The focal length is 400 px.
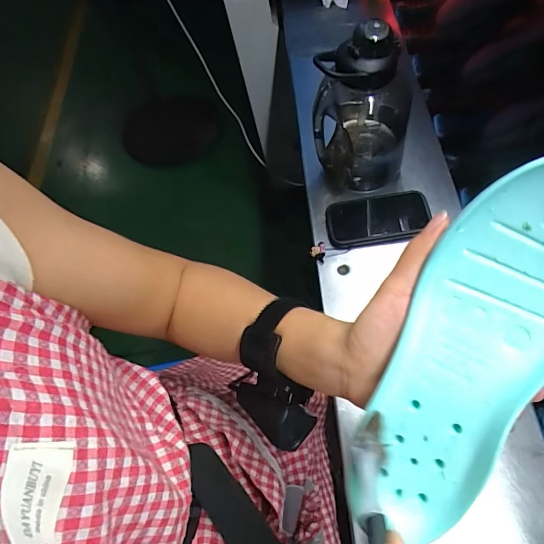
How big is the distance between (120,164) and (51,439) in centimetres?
197.6

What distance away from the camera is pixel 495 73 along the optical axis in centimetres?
78.0

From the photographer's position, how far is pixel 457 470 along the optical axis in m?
0.199

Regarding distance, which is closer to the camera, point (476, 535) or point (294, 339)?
point (294, 339)

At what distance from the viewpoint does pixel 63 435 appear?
0.197m

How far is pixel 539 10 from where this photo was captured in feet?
2.872

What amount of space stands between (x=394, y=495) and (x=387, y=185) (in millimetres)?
506

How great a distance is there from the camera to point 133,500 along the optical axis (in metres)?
0.225

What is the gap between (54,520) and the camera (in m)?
0.187

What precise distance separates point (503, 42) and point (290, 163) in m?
0.782

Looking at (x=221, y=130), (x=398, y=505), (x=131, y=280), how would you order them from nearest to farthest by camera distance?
(x=398, y=505), (x=131, y=280), (x=221, y=130)

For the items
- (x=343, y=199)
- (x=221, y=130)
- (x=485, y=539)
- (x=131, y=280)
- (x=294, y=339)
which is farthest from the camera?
(x=221, y=130)

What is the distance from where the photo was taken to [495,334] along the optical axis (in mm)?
195

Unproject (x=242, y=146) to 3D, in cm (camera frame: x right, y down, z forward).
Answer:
(-9.3, -47.4, 159.2)

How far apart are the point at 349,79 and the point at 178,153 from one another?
1528mm

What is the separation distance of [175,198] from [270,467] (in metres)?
1.780

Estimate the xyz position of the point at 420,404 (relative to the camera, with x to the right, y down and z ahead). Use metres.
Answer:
(0.087, 0.077, 0.215)

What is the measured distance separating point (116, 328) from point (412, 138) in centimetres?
53.0

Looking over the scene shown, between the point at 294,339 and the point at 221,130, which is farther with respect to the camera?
the point at 221,130

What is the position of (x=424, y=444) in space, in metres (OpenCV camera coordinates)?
(0.089, 0.100, 0.213)

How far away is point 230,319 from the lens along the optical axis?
303 millimetres

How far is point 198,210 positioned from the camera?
199.5 cm

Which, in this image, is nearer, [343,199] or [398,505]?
[398,505]
